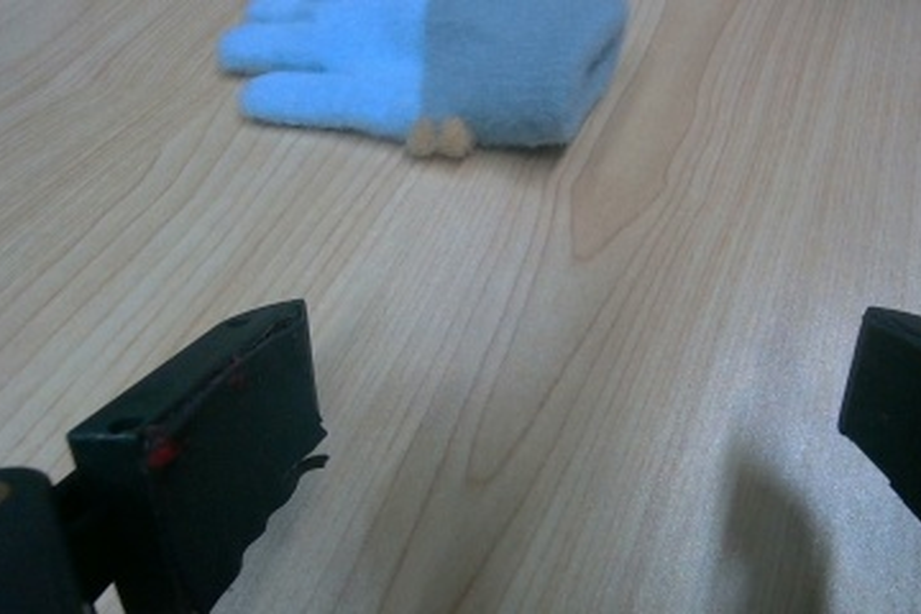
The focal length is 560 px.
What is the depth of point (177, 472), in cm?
6.0
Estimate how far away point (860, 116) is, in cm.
15.9
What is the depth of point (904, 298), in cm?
12.7
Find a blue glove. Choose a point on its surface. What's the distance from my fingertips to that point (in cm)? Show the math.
Where the fingertips would meet: at (574, 344), depth: about 11.4 cm
Blue glove: at (438, 75), depth: about 15.8 cm
Ahead = object depth - fingertip depth = 15.8 - 11.4 = 4.4 cm
Right of the fingertips: about -3.5 cm
Down from the fingertips: about -7.4 cm
Total distance = sqrt(ahead^2 + right^2 + down^2) = sqrt(4.4^2 + (-3.5)^2 + (-7.4)^2) = 9.3 cm
